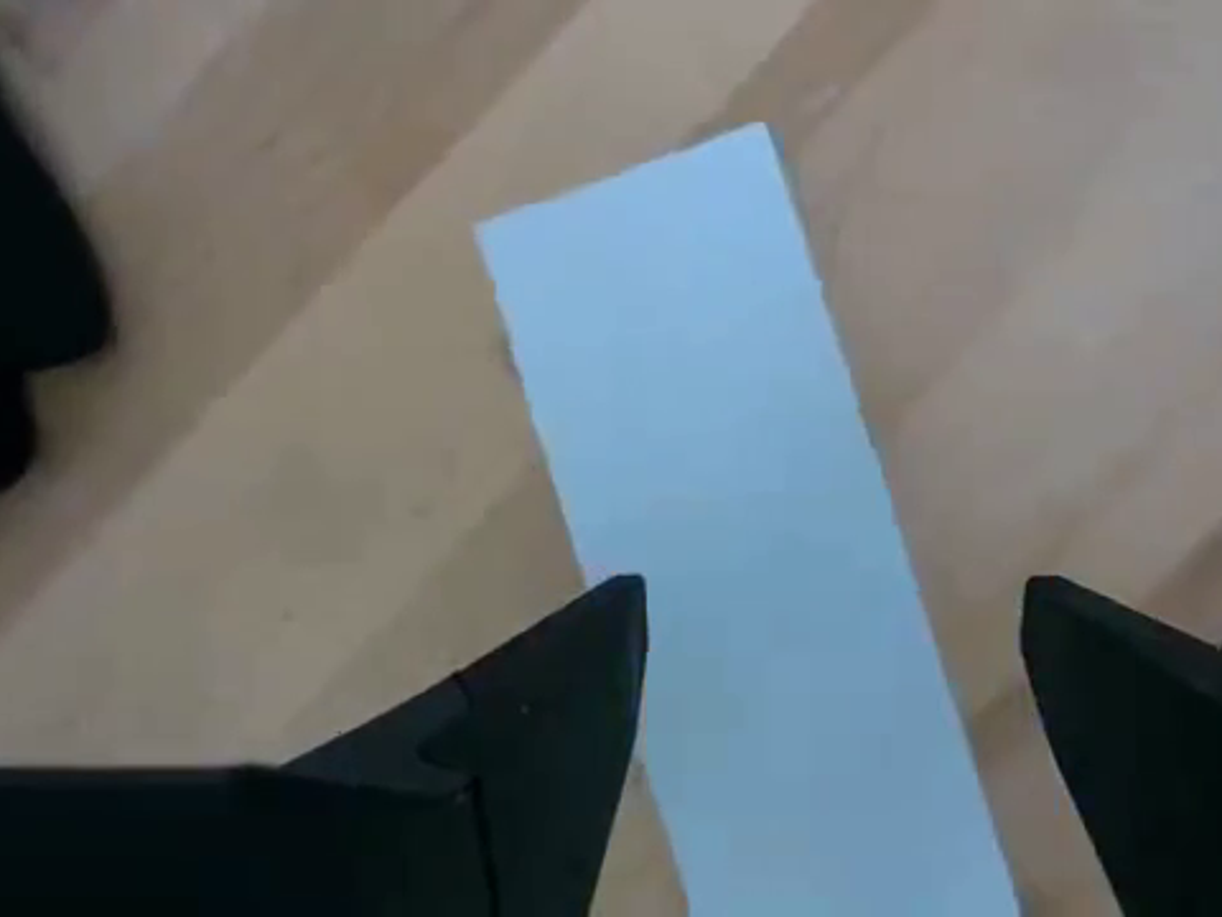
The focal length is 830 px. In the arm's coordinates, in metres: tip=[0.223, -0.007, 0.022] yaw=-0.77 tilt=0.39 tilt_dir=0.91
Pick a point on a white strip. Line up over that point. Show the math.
White strip: pixel (714, 467)
Spot straight below the gripper: (805, 589)
Error right in the image ≈ -0.015 m
Error up in the image ≈ 0.021 m
Image right, in the arm's axes = (cos(yaw), sin(yaw)) = (cos(-0.77), sin(-0.77)) = (0.718, -0.696)
Image up, in the arm's axes = (-sin(yaw), cos(yaw)) = (0.696, 0.718)
Move = error right × image right + error up × image up = -0.015 × (0.718, -0.696) + 0.021 × (0.696, 0.718) = (0.004, 0.026) m
New position = tip + move = (0.223, -0.007) + (0.004, 0.026) = (0.227, 0.019) m
Length of the move = √(0.004² + 0.026²) = 0.026 m
Lined up before the move (within 0.02 m)? 0.026 ≥ 0.02, so no
